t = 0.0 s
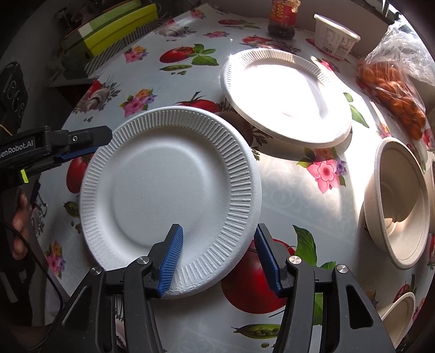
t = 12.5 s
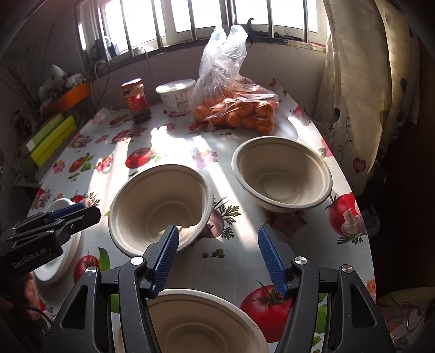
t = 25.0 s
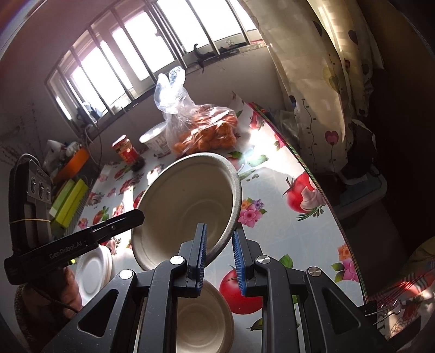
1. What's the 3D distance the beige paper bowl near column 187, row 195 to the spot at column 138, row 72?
75.8 cm
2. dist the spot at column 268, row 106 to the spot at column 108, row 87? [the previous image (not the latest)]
71.4 cm
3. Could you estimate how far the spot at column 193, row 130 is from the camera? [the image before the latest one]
37.7 cm
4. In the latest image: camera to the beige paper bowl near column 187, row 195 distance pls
19.9 cm
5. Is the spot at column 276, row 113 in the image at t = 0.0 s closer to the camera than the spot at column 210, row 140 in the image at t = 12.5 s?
yes
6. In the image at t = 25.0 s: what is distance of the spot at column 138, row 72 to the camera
60.0 cm
